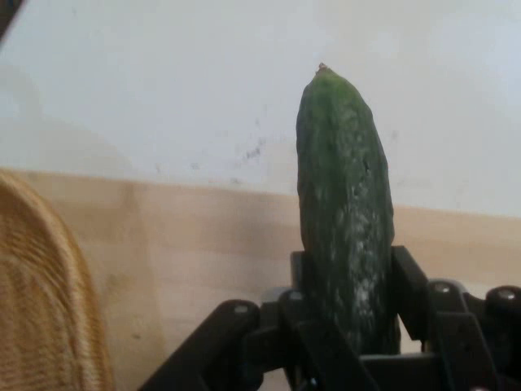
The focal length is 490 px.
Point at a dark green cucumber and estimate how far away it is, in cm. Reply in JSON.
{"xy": [344, 191], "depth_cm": 16.4}
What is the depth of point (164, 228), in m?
0.356
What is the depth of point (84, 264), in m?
0.280
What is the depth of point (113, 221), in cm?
36.3
